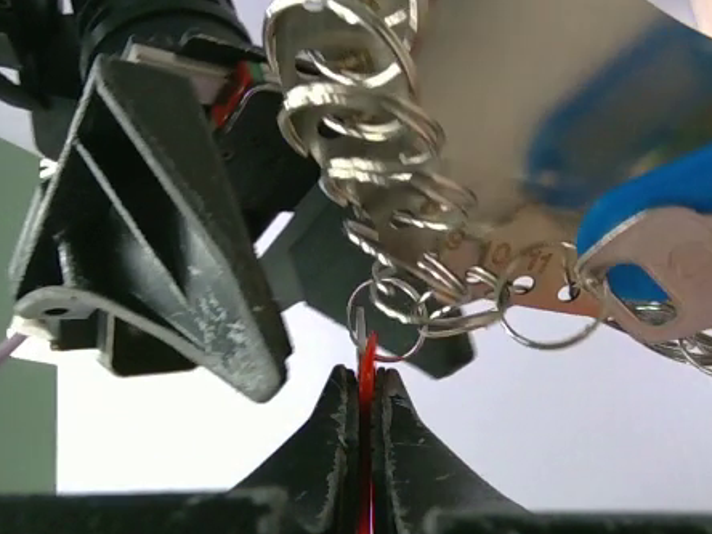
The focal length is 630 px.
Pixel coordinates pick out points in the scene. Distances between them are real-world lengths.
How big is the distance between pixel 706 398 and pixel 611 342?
10.2 centimetres

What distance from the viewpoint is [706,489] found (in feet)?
1.868

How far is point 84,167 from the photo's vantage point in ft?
0.504

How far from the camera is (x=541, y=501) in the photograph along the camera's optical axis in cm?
62.4

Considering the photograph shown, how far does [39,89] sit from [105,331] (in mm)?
95

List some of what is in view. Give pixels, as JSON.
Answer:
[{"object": "keyring", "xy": [368, 161]}]

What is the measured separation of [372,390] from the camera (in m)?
0.129

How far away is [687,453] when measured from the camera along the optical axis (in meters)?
0.584

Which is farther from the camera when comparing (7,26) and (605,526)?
(7,26)

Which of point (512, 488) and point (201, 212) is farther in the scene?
point (512, 488)

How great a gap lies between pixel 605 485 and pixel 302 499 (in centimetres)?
61.6

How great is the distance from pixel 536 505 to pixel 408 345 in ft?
1.763

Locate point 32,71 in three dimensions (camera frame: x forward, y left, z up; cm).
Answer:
(23.2, 11.7, 7.1)

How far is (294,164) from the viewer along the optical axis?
0.622 ft

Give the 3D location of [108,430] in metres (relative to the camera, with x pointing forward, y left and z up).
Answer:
(0.805, 0.322, -0.213)

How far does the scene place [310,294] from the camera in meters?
0.201

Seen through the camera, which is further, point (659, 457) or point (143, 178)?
point (659, 457)

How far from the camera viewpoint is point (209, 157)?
0.443 ft
